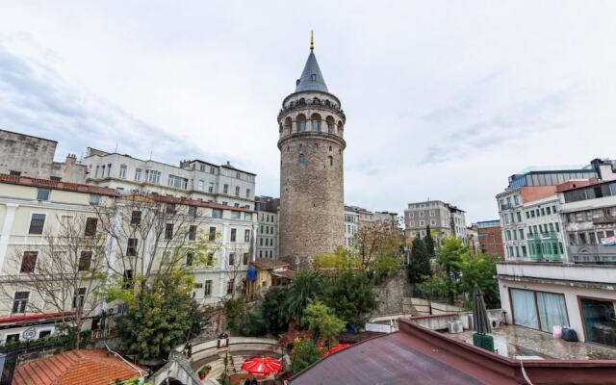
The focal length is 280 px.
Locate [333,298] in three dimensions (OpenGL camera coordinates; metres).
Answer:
(1.83, -7.62, -19.89)

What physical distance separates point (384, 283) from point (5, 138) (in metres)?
35.8

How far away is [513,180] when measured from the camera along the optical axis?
45.2 m

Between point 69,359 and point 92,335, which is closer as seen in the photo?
point 69,359

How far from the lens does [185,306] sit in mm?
15688

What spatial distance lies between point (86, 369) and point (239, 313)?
11106 mm

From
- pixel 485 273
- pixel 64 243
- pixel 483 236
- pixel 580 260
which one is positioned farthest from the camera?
pixel 483 236

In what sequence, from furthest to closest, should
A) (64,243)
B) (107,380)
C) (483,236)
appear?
(483,236) > (64,243) > (107,380)

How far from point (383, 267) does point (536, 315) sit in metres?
17.7

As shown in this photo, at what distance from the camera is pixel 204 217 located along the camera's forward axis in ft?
78.3

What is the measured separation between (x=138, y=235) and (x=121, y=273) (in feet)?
8.95

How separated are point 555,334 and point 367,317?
14.1m

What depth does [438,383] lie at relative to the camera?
4227mm

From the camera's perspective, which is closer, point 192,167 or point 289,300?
point 289,300

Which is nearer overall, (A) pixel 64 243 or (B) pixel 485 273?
(A) pixel 64 243

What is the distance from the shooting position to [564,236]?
96.2 ft

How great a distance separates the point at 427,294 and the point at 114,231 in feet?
89.6

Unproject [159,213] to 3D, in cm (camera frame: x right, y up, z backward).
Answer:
(-1058, -147, -1975)

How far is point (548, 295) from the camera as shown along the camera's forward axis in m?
9.64

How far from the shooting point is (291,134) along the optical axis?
3347 cm

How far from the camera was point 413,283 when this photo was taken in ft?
101

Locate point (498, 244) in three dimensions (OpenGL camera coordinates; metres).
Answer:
(39.77, -10.98, -58.06)

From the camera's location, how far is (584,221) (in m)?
27.5
